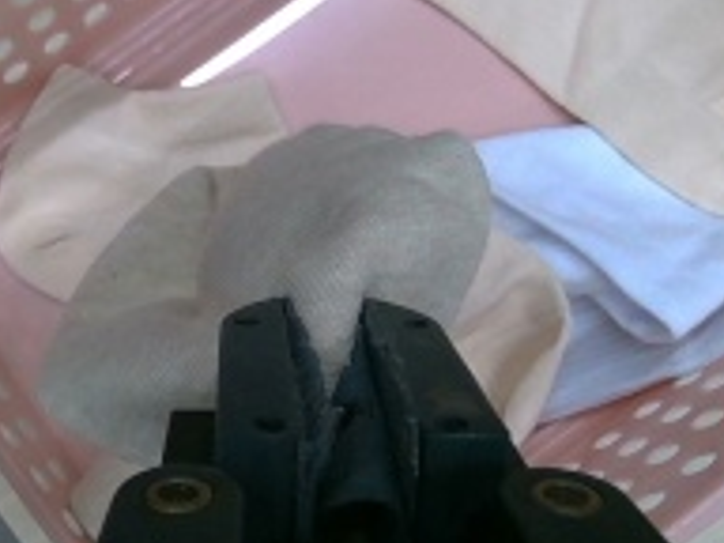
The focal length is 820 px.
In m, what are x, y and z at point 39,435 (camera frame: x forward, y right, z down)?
(0.232, -0.096, 0.049)

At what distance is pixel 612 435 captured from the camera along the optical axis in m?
0.248

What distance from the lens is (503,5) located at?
28.0 cm

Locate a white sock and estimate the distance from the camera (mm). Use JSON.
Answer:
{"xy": [661, 246], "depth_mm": 252}

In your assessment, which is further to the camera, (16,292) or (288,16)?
(288,16)

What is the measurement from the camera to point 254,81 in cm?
26.3

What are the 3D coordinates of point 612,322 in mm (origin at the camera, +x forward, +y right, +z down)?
(253, 73, 16)

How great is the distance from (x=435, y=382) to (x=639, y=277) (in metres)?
0.164

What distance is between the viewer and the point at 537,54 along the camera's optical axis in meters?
0.279

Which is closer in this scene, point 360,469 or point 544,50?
point 360,469

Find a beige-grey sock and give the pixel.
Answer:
(303, 231)

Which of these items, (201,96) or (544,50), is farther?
(544,50)

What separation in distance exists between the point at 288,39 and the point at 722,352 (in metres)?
0.164

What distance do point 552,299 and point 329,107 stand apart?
95 millimetres

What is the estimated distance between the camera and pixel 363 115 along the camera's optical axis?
27.3 cm

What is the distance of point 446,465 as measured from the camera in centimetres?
8.0

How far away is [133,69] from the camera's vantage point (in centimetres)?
26.3

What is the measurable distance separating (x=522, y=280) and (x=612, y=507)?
0.168 metres

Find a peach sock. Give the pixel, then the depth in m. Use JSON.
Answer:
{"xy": [620, 5], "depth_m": 0.283}

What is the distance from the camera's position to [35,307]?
0.823 ft
